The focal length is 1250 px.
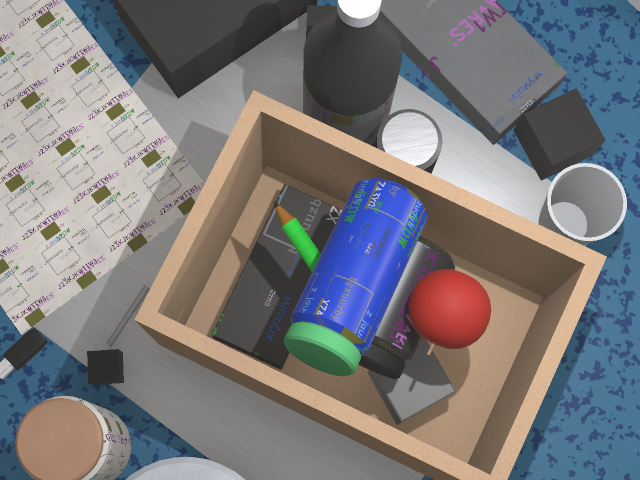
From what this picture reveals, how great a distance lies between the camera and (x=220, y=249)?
3.592ft

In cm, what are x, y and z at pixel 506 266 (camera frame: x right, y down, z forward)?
(16.0, 2.3, 106.7)

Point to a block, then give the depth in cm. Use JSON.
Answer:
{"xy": [105, 367], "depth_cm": 106.8}

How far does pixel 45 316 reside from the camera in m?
1.102

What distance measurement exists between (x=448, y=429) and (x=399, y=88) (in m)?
0.314

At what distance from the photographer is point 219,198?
0.968 meters

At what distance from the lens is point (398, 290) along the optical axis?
98.6 centimetres

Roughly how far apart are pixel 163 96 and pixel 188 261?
236 millimetres

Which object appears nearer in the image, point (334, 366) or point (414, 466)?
point (334, 366)

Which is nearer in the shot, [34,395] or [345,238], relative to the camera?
[345,238]

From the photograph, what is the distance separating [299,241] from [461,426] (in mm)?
238

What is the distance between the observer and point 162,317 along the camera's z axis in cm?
93.3

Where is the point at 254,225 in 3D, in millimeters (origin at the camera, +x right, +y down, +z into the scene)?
(-59, -13, 1118)

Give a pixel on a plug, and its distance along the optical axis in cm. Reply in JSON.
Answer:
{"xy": [22, 352], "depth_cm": 108.5}

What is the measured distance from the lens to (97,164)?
1.130m

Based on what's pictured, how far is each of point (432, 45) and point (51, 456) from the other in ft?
1.601

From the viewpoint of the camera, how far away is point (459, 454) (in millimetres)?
1082

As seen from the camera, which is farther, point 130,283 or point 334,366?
point 130,283

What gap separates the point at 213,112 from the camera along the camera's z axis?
3.744 ft
